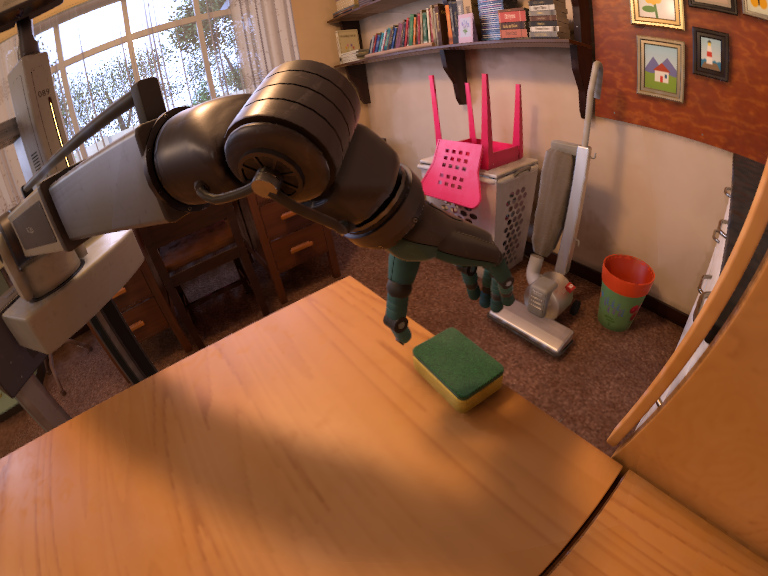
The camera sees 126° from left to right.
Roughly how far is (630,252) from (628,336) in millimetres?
404

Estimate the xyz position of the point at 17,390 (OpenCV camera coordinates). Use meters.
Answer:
(-0.828, 0.231, 0.450)

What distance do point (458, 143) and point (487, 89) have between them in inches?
11.69

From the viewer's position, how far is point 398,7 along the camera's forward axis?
1746 millimetres

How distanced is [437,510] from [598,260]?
1673 mm

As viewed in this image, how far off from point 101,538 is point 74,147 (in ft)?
1.441

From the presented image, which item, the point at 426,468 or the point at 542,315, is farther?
the point at 542,315

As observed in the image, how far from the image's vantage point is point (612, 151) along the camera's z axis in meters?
1.232

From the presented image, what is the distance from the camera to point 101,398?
1309 millimetres

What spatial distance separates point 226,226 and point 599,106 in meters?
1.800

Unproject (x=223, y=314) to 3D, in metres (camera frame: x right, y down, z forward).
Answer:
(-0.887, 0.146, 1.791)

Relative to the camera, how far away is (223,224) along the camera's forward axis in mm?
1586

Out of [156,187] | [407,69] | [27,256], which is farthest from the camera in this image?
[407,69]

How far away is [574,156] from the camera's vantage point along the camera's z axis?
1.174 metres

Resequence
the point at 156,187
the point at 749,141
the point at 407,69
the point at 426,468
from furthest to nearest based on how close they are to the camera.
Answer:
1. the point at 407,69
2. the point at 749,141
3. the point at 426,468
4. the point at 156,187

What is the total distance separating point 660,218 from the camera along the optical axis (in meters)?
1.167

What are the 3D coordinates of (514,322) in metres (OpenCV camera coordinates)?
(0.546, 0.144, 1.389)

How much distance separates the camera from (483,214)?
5.029ft

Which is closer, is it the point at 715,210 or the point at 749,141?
the point at 749,141

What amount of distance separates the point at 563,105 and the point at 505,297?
1.502 meters

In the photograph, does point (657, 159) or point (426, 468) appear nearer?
point (426, 468)

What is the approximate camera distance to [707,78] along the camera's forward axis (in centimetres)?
71.5

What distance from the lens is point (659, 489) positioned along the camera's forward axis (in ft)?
0.745
